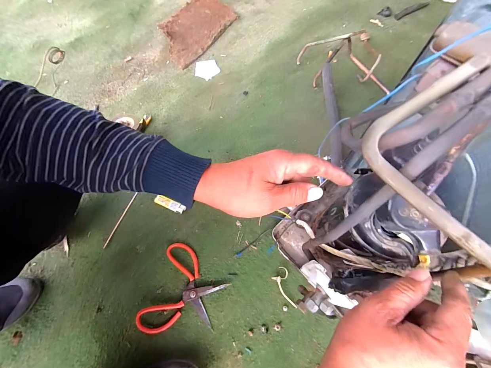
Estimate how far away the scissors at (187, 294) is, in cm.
50.1
